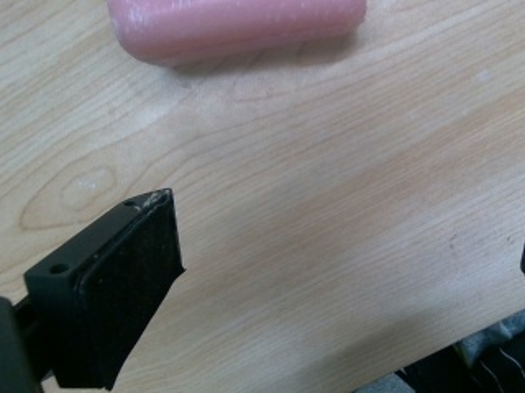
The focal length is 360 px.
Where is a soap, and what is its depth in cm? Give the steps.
Location: (237, 27)
Endpoints: (115, 33), (348, 33)
Size in the image = 348 - 115 = 233 px
Actual size ≈ 7.0 cm
Distance from the camera = focal length × actual size / size in the image = 360 × 7.0 / 233 = 10.8 cm
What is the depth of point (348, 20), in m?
0.11
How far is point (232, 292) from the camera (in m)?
0.14
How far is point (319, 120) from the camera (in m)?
0.13
